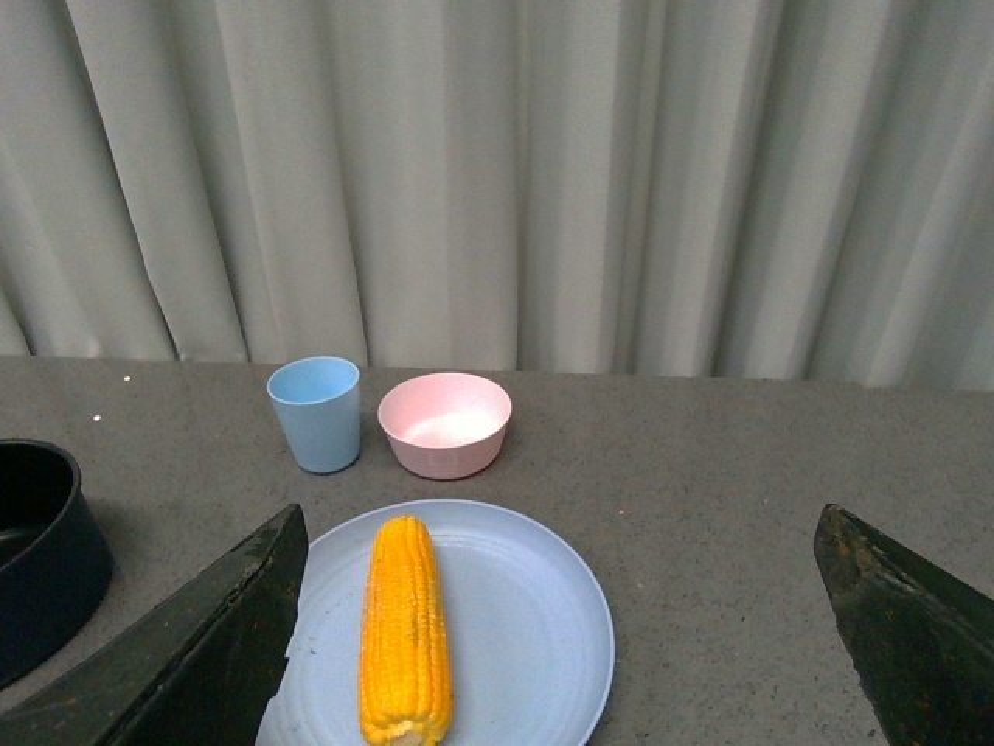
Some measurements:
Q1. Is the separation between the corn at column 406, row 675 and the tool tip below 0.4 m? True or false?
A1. True.

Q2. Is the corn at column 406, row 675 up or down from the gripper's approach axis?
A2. Down.

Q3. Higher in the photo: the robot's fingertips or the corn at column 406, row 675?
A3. The robot's fingertips.

